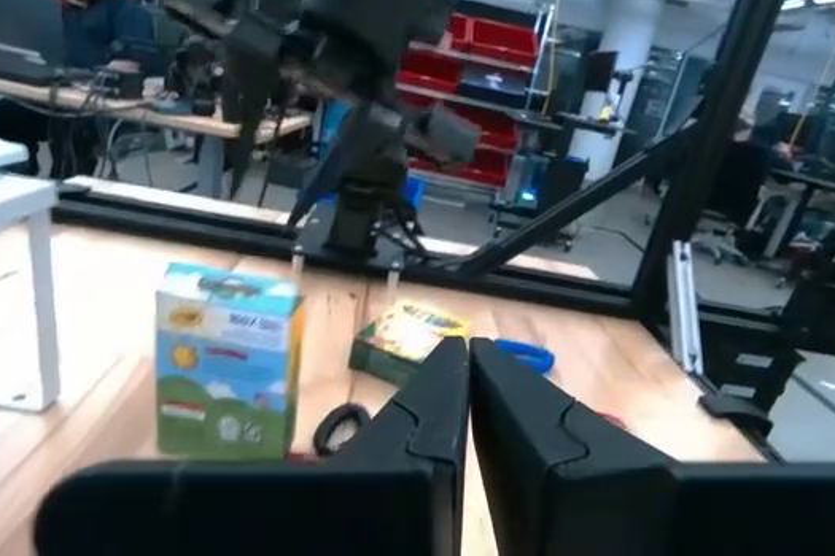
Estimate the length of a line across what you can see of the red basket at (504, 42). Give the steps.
Actual span ≈ 45.4 cm
Opposite edges: (471, 36), (537, 49)
Apparent span = √((537 − 471)² + (49 − 36)²) = 67 px
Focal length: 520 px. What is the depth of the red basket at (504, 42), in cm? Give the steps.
Depth = focal length × actual span / apparent span = 520 × 45.4 / 67 = 352.4 cm
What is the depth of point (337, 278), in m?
0.566
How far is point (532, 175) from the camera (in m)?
3.668
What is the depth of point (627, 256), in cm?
356.8
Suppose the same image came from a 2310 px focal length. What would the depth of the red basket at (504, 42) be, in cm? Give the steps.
Depth = focal length × actual span / apparent span = 2310 × 45.4 / 67 = 1565.3 cm
